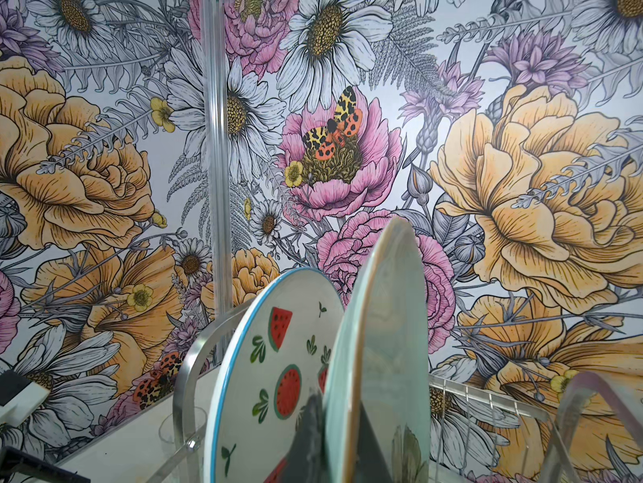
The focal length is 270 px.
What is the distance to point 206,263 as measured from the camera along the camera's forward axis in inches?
32.52

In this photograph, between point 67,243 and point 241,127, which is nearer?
point 67,243

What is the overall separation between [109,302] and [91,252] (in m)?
0.113

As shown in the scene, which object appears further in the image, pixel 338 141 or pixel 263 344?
pixel 338 141

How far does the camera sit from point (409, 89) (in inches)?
20.56

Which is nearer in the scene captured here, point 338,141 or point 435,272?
point 435,272

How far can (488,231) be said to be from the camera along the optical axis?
18.57 inches

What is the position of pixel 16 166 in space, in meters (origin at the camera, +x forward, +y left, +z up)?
(0.497, 0.522, 0.121)

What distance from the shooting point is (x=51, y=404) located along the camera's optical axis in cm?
56.5

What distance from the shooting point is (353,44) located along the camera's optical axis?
0.573m

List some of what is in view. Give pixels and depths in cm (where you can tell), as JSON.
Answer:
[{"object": "watermelon plate", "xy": [285, 379], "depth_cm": 22.7}, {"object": "pale aqua plate", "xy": [386, 355]}]

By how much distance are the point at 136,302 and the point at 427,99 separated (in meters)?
0.775

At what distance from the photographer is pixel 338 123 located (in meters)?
0.611

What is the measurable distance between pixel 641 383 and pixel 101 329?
101.2 cm

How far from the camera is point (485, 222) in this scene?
0.472 m

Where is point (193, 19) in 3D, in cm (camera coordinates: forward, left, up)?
(71.3, 31.5, 51.0)

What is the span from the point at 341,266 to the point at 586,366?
46.8 cm

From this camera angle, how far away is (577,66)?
15.36 inches
